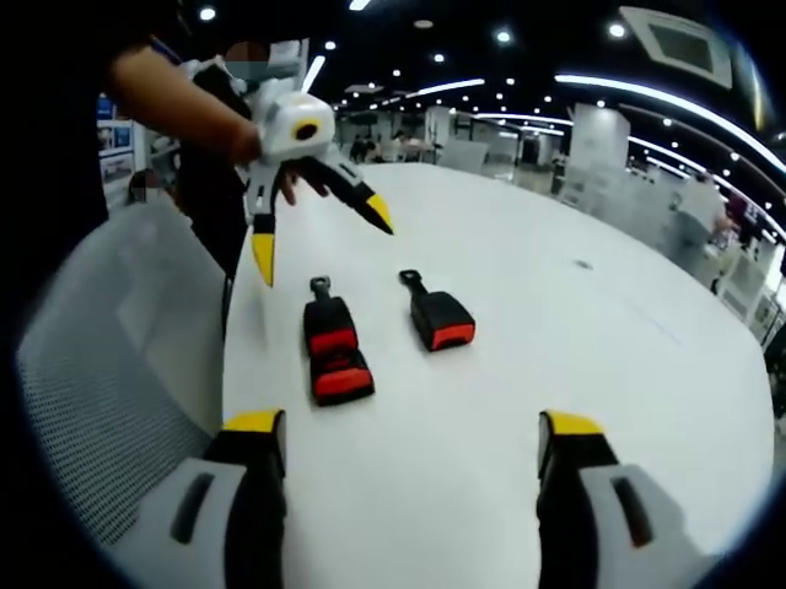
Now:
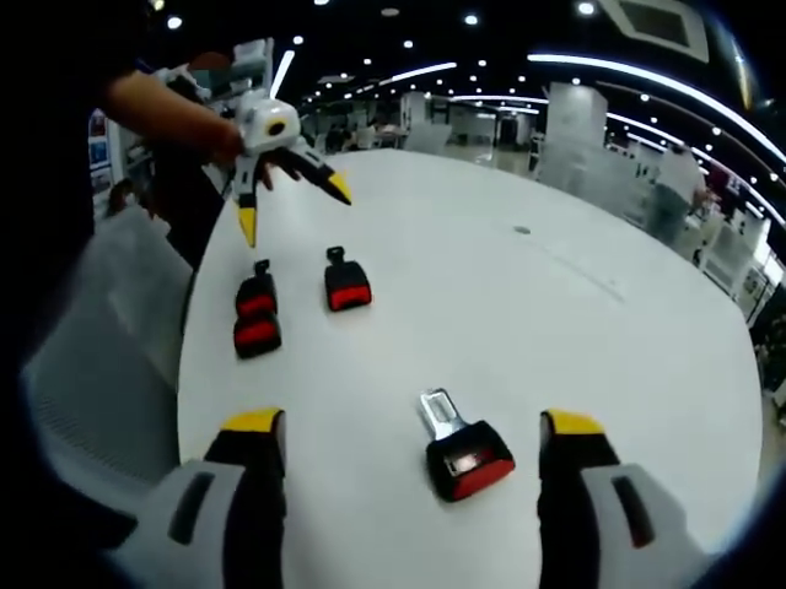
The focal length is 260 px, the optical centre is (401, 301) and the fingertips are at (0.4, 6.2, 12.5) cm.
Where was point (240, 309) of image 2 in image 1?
[310, 346]
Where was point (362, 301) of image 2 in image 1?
[463, 340]
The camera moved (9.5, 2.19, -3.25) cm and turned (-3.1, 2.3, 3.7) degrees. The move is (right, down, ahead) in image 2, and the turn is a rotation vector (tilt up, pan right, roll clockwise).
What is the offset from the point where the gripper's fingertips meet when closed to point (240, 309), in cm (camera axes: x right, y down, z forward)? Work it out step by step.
In image 1: (310, 346)
Lens distortion: too large to triangulate
Depth by eye ≈ 25.4 cm
Right of the camera ≈ -18.3 cm
Down from the camera ≈ 0.9 cm
From the fingertips = (right, down, depth) - fingertips = (-18.3, 0.9, 25.4) - (0.4, 6.2, 12.5) = (-18.7, -5.3, 12.9) cm
Between the fingers? no
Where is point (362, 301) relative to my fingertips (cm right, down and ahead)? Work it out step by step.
In image 1: (463, 340)
Lens distortion: small
With the camera's turn undone = (463, 340) rotated by (3.1, -2.3, -3.7) degrees = (454, 322)
Disparity in x = 454 - 362 = 92 px
Pixels from centre = 454 - 401 = 53 px
Depth = (focal length × move right - pixels from centre × move ahead) / disparity = (260 × 9.5 - 53 × (-3.25)) / 92 = (2470 - (-172.25)) / 92 = 2642.25 / 92 = 28.7 cm
Right of the camera = (x - centre x) × depth / focal length = (362 - 401) × 28.7 / 260 = -4.3 cm
Down from the camera = (y - centre y) × depth / focal length = (301 - 301) × 28.7 / 260 = 0.0 cm
From the fingertips = (right, down, depth) - fingertips = (-4.3, 0.0, 28.7) - (0.4, 6.2, 12.5) = (-4.7, -6.2, 16.2) cm
Between the fingers? no
